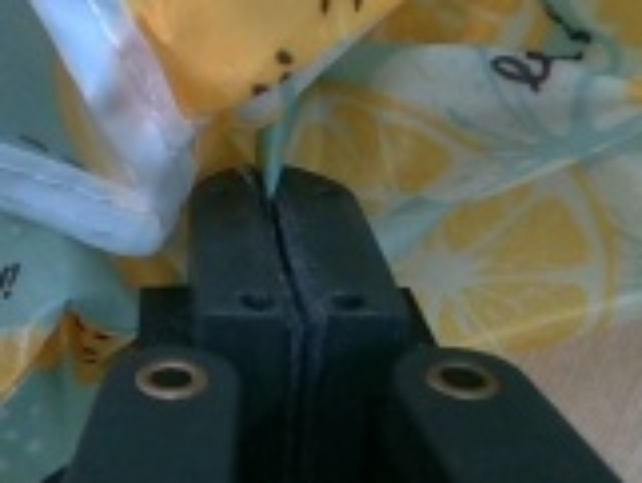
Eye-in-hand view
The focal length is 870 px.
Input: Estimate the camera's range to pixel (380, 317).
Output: around 8.2 centimetres
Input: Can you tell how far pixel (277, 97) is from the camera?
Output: around 9.3 centimetres
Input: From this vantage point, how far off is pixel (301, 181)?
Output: around 11.2 centimetres
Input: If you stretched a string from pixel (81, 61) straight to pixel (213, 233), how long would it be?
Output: around 2.4 centimetres
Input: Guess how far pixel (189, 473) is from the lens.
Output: around 6.3 centimetres
